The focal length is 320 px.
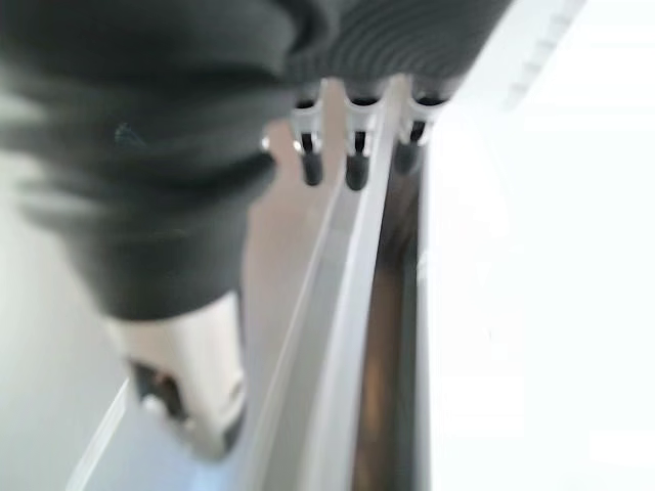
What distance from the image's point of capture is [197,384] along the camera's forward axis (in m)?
0.073

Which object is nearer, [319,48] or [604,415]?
[319,48]

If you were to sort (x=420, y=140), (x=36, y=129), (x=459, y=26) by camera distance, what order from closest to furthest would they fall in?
1. (x=36, y=129)
2. (x=459, y=26)
3. (x=420, y=140)

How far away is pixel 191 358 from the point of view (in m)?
0.068

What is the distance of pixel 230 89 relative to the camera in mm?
47

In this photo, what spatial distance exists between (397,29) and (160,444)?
291 millimetres

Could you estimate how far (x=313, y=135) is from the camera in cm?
16.7

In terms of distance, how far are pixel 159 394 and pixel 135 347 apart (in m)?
0.014

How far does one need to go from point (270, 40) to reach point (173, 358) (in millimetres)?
61

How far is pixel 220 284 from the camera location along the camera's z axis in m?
0.066

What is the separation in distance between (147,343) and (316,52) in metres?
0.067

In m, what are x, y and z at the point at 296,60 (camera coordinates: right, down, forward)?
(-0.003, -0.038, 0.062)

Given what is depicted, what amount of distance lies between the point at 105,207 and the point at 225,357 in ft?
0.132

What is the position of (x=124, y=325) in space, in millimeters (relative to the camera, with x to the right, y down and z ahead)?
(-39, 13, 67)

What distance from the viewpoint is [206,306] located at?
65 millimetres

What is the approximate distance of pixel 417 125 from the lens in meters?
0.154

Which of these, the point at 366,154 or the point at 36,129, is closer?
the point at 36,129

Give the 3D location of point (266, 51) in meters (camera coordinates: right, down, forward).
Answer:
(-0.007, -0.031, 0.048)

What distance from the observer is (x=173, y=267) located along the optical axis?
0.190 ft

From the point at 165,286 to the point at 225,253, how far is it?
12 mm

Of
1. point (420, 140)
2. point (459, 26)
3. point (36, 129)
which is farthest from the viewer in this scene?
point (420, 140)

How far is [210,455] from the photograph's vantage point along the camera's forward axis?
0.320 feet

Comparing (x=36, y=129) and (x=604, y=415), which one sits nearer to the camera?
(x=36, y=129)
